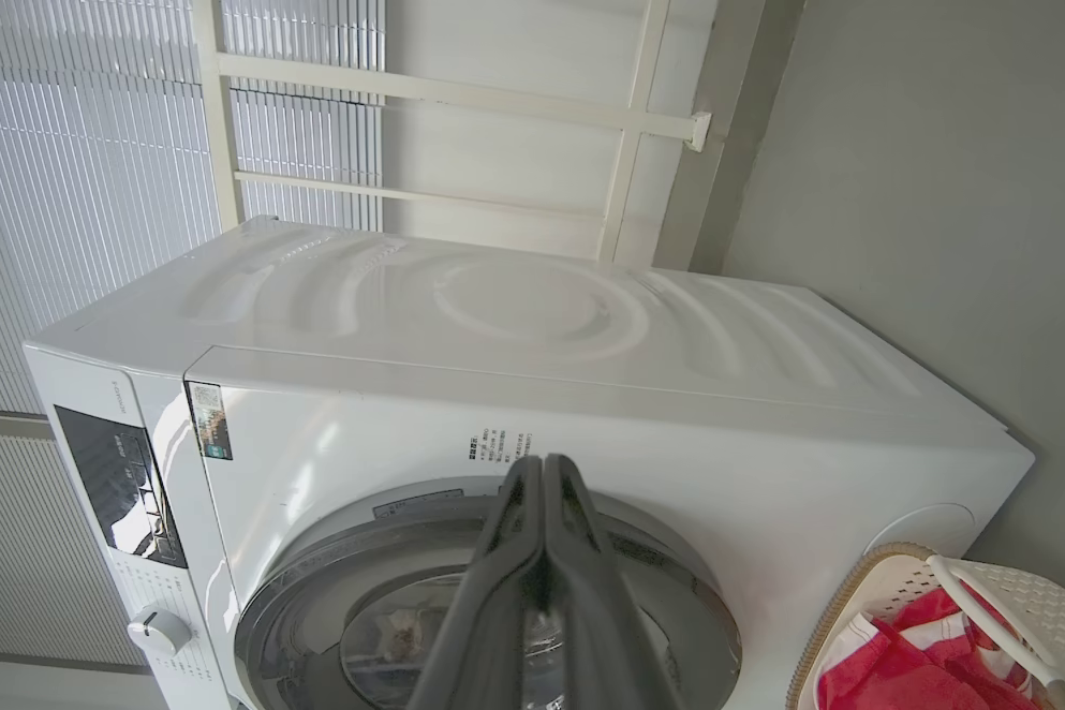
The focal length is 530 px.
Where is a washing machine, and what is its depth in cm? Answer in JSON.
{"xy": [306, 389], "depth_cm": 38.4}
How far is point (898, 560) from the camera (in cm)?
43.0
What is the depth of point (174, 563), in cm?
47.2
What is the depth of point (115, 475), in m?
0.428
